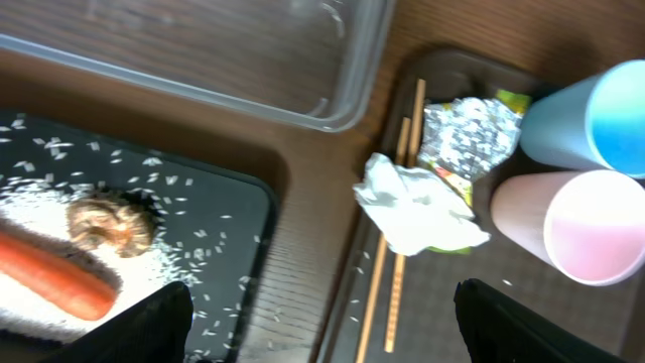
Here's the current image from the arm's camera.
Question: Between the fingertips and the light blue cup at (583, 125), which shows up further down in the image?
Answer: The fingertips.

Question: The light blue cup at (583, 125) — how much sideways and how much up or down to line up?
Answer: Right: 170 millimeters, up: 12 millimeters.

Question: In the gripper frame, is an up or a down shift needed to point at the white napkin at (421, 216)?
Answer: Down.

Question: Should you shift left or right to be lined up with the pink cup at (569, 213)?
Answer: Right.

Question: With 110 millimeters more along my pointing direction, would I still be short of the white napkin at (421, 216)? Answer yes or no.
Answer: Yes.

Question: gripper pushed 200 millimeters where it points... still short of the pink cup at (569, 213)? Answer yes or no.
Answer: No.

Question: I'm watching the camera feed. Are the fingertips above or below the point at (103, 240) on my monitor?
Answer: Below.

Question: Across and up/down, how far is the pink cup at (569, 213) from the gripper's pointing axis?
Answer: Right: 188 millimeters, down: 59 millimeters.

